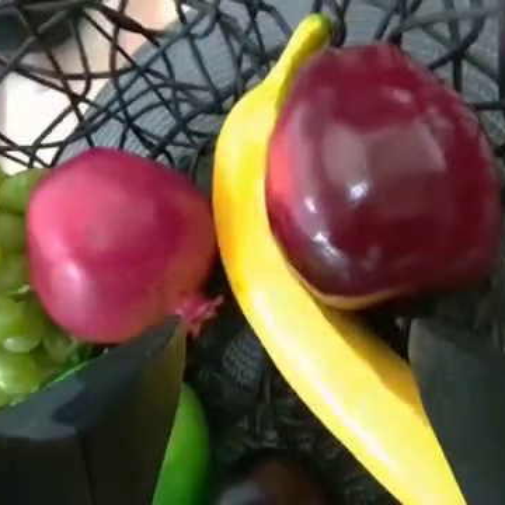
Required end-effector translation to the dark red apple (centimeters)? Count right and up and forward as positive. [2.4, 3.1, 2.5]
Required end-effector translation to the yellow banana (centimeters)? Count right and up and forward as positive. [1.9, -3.3, 3.3]
